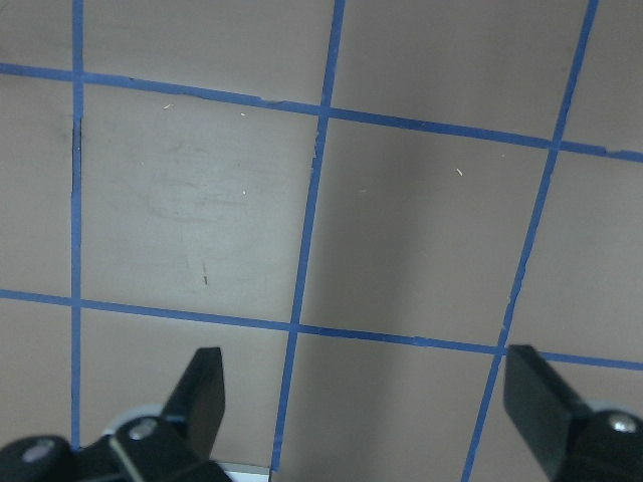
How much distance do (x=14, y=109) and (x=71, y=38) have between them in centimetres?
9.2

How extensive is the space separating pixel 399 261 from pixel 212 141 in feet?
0.766

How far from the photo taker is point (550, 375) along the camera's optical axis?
12.1 centimetres

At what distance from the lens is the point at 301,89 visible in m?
0.463

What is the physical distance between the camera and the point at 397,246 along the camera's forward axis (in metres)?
0.509

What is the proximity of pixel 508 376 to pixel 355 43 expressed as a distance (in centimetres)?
38.8

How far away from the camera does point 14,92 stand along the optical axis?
45.5cm

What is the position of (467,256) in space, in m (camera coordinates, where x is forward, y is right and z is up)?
(0.515, 0.151, -0.019)

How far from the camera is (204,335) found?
1.742ft

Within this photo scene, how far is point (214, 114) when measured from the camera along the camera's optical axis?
0.467 meters

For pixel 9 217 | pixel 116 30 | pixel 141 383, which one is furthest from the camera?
pixel 141 383

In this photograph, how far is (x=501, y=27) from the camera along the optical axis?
45.2cm

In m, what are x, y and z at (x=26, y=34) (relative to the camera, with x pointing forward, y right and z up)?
(0.441, -0.286, 0.194)

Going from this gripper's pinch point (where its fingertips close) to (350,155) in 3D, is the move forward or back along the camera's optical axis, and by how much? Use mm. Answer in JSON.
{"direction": "forward", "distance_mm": 322}

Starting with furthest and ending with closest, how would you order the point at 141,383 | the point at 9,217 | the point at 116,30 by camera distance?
the point at 141,383 > the point at 9,217 > the point at 116,30

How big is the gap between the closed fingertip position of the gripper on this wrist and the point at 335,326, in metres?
0.378

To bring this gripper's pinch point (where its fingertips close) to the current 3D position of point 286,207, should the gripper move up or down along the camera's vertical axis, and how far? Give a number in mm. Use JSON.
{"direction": "up", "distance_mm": 73}

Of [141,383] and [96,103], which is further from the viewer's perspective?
[141,383]

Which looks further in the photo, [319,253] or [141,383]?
[141,383]

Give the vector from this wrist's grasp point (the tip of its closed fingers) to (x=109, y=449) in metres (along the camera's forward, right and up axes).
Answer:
(-0.065, -0.056, -0.004)

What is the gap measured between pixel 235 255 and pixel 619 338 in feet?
1.488

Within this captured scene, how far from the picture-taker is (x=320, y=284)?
1.702ft

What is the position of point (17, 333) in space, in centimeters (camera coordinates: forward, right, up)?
(52.3, -34.9, -10.6)

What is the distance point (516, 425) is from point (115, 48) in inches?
18.46

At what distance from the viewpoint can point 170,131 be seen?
0.469m

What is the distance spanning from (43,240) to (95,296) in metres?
0.079

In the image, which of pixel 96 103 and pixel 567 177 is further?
pixel 567 177
